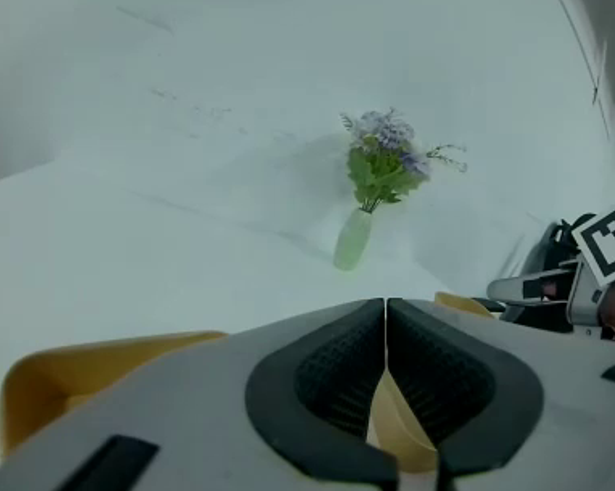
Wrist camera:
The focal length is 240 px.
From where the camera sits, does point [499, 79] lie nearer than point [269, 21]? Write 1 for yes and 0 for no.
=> 0
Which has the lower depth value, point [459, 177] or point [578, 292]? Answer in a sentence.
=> Measured from the camera, the closer of point [459, 177] and point [578, 292] is point [578, 292].
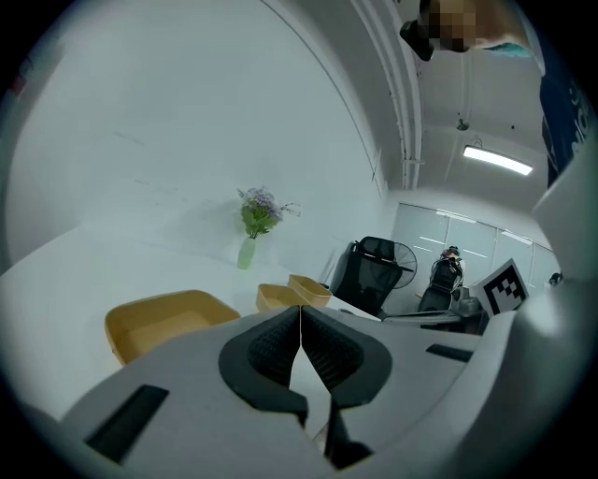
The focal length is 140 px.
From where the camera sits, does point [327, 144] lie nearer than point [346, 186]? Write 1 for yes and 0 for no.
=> 1
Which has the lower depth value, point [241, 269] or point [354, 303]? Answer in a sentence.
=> Measured from the camera, the closer of point [241, 269] and point [354, 303] is point [241, 269].
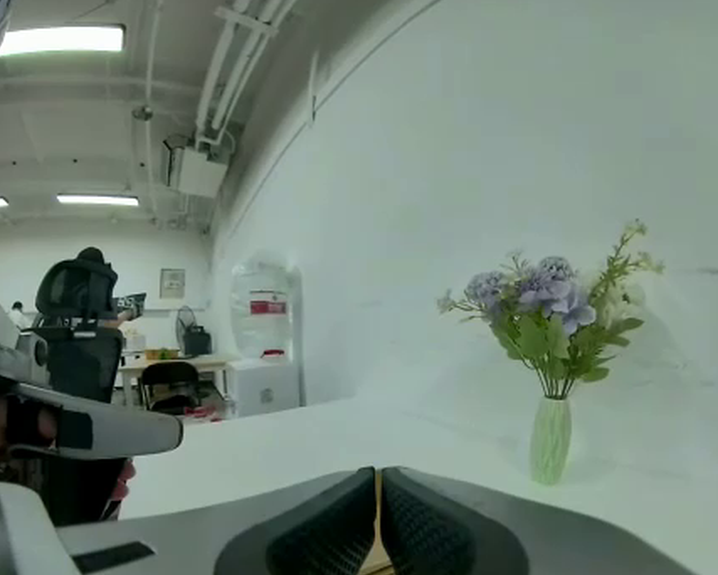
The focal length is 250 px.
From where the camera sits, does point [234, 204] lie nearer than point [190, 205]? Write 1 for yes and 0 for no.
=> 1
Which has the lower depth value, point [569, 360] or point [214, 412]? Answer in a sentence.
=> Measured from the camera, the closer of point [569, 360] and point [214, 412] is point [569, 360].
